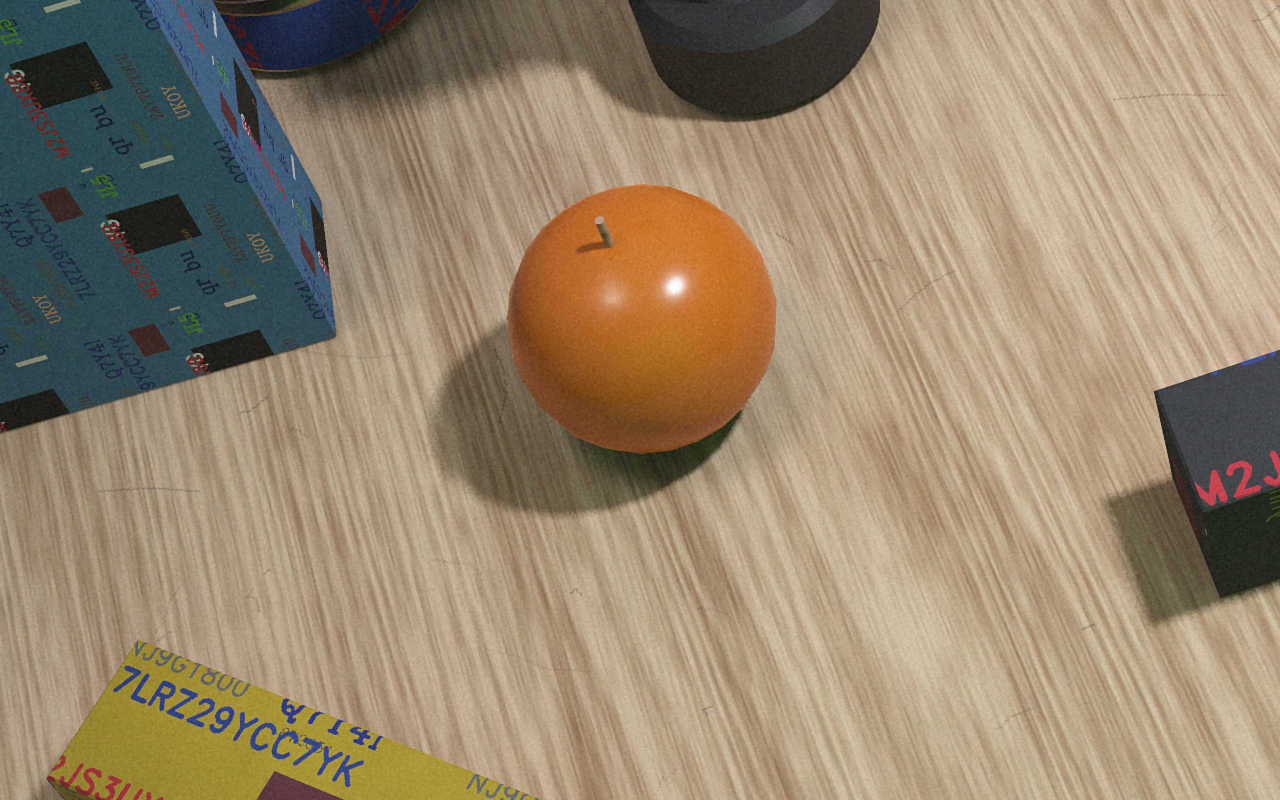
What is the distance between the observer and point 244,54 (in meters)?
0.954

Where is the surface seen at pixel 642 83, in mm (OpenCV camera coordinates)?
(1, -94, 921)

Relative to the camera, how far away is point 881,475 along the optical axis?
2.691 feet

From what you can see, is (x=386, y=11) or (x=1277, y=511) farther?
(x=386, y=11)

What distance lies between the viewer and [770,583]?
2.657ft

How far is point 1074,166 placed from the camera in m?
0.862

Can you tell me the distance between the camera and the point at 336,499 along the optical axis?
86.2 cm

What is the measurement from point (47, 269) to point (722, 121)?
0.198m

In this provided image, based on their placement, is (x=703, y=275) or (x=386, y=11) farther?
(x=386, y=11)

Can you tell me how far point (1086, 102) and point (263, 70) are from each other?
256 mm

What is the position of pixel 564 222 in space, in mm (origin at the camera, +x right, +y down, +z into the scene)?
(-20, -46, 815)

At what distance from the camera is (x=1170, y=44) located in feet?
2.881

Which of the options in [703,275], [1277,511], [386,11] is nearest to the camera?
[1277,511]

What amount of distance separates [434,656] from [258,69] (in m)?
0.226

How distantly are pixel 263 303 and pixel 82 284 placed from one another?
5.1cm

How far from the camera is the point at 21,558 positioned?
879mm

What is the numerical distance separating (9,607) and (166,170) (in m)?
0.135

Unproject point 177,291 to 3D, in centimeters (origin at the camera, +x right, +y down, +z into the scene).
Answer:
(-12.9, -3.0, 86.9)

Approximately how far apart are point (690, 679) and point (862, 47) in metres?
0.206

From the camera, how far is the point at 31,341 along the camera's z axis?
876 mm

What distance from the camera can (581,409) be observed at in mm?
807

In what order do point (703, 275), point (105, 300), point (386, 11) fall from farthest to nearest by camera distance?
point (386, 11)
point (105, 300)
point (703, 275)
